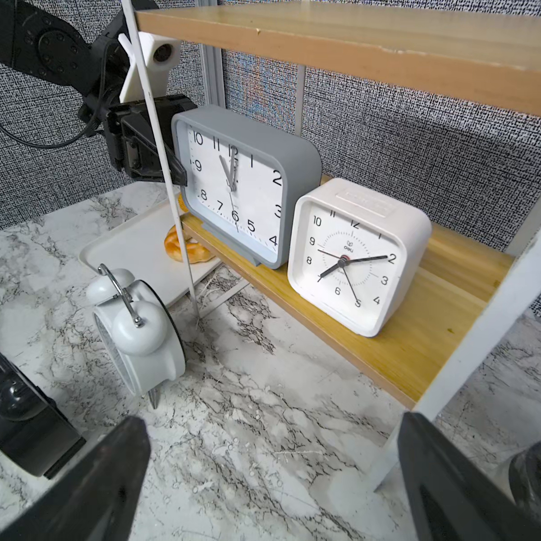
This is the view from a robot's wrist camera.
I want to touch the grey rectangular clock at column 253, row 167. How should I move, in my own frame?
[A] left by 0.019 m, down by 0.042 m, forward by 0.192 m
[B] left by 0.019 m, up by 0.042 m, forward by 0.192 m
B

Please say distance from gripper finger tip until the small white square clock at column 361, row 235.
[A] 0.023 m
[B] 0.078 m
[C] 0.042 m
[D] 0.144 m
D

